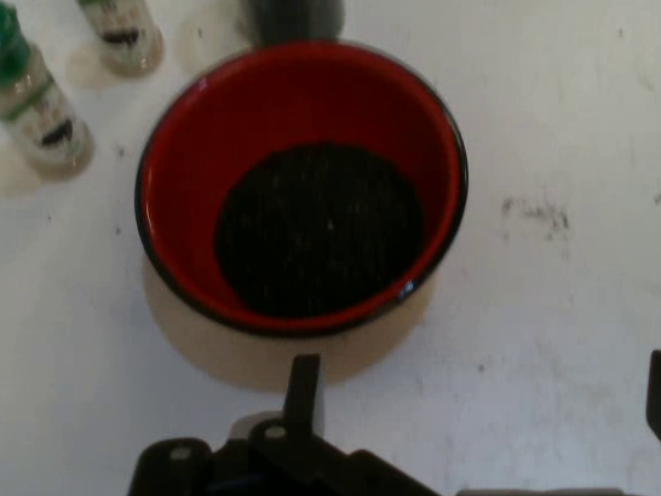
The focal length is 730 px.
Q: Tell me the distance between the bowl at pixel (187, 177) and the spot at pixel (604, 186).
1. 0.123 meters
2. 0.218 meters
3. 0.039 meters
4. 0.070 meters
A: 2
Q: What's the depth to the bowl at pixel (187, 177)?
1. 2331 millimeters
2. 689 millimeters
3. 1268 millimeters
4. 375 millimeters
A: 4
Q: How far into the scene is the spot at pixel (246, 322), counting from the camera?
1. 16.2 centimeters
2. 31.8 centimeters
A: 2
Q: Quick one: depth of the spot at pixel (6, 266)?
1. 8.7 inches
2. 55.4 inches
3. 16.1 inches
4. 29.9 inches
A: 3
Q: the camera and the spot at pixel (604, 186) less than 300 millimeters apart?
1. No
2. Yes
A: 1
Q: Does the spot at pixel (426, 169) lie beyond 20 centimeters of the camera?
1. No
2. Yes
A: 2
